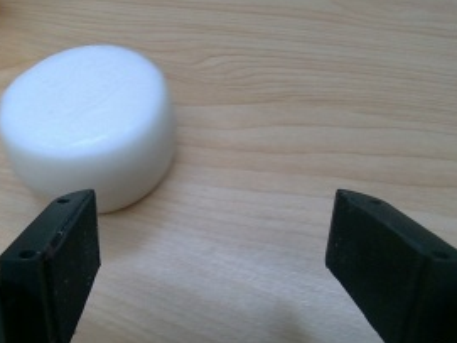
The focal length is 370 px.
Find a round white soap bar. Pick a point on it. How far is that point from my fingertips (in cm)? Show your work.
Where the fingertips would meet: pixel (211, 229), depth ≈ 11.2 cm
Round white soap bar: pixel (85, 114), depth ≈ 12.5 cm
Ahead = object depth - fingertip depth = 12.5 - 11.2 = 1.3 cm
Right of the fingertips ≈ -4.2 cm
Down from the fingertips ≈ -3.8 cm
Distance = √(ahead² + right² + down²) = √(1.3² + (-4.2)² + (-3.8)²) = 5.8 cm
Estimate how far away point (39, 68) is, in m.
0.14
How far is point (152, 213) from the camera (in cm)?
14.4
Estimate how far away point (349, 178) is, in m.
0.15
